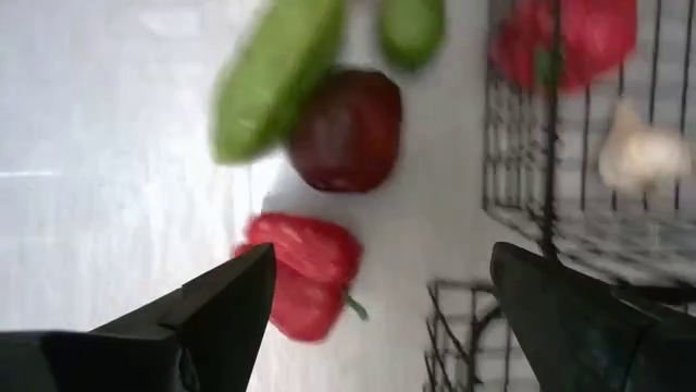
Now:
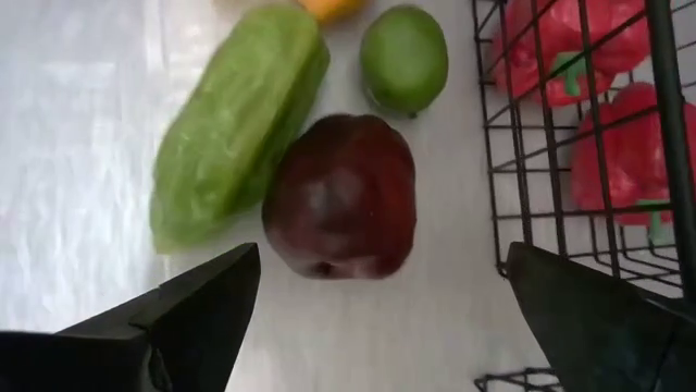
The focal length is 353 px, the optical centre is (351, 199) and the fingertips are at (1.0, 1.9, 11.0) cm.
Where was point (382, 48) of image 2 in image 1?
[390, 12]
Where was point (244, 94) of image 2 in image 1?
[278, 49]
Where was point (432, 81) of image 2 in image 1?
[428, 41]
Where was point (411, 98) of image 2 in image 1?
[411, 54]
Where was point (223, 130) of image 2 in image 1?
[259, 76]
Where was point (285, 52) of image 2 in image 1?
[311, 17]
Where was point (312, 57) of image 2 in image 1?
[332, 19]
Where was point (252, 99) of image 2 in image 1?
[283, 53]
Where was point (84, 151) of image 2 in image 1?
[172, 89]
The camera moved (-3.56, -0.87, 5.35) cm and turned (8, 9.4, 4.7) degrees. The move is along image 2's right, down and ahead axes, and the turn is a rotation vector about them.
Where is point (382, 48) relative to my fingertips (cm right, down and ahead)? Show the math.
Match in image 1: (390, 12)
Lens distortion: small
With the camera's turn undone = (390, 12) rotated by (-8, -9.4, -4.7) degrees = (319, 71)
Shift in x = 319 - 382 = -63 px
Pixels from centre = 319 - 351 = -32 px
Depth = (focal length * move right - pixels from centre * move ahead) / shift = (353 * (-3.56) - (-32) * 5.35) / (-63) = (-1256.68 - (-171.2)) / (-63) = -1085.48 / (-63) = 17.2 cm
Right of the camera = (x - centre x) * depth / focal length = (382 - 351) * 17.2 / 353 = 1.5 cm
Down from the camera = (y - centre y) * depth / focal length = (48 - 199) * 17.2 / 353 = -7.4 cm
Offset = (right, down, depth) - fingertips = (1.5, -7.4, 17.2) - (1.0, 1.9, 11.0) = (0.5, -9.3, 6.2) cm
Between the fingers? no
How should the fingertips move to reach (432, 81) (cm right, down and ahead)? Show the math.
Match in image 1: (428, 41)
Lens distortion: small
With the camera's turn undone = (428, 41) rotated by (-8, -9.4, -4.7) degrees = (356, 96)
Shift in x = 356 - 432 = -76 px
Pixels from centre = 356 - 351 = 5 px
Depth = (focal length * move right - pixels from centre * move ahead) / shift = (353 * (-3.56) - 5 * 5.35) / (-76) = (-1256.68 - 26.75) / (-76) = -1283.43 / (-76) = 16.9 cm
Right of the camera = (x - centre x) * depth / focal length = (432 - 351) * 16.9 / 353 = 3.9 cm
Down from the camera = (y - centre y) * depth / focal length = (81 - 199) * 16.9 / 353 = -5.6 cm
Offset = (right, down, depth) - fingertips = (3.9, -5.6, 16.9) - (1.0, 1.9, 11.0) = (2.9, -7.5, 5.9) cm
Between the fingers? no
